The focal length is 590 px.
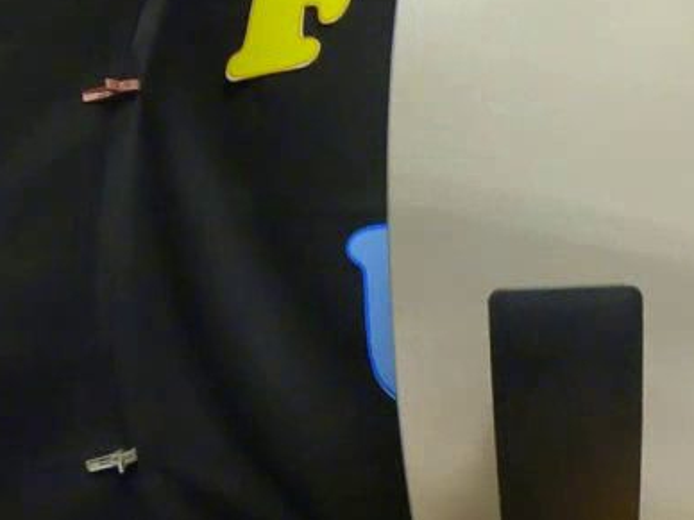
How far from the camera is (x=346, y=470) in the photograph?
835 mm

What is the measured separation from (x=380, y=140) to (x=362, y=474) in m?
0.549

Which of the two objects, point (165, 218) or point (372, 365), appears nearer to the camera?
point (372, 365)

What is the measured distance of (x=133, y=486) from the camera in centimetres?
92.8

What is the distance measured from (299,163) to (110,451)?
2.044ft

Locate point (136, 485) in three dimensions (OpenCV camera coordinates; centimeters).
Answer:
(-41.2, 42.3, 93.5)

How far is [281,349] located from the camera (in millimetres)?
860

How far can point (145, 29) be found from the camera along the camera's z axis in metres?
1.000

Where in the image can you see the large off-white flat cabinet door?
(675, 183)

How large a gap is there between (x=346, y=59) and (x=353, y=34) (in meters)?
0.047

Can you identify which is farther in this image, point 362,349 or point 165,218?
point 165,218

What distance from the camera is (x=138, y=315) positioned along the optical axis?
3.142ft

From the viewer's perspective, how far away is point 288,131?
86.5cm

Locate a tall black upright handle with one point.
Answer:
(569,486)

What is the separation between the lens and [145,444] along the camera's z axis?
943mm

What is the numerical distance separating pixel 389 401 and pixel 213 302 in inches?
12.65

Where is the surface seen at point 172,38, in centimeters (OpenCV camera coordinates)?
(-35.6, -44.9, 97.5)

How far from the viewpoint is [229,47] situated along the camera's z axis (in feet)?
3.019
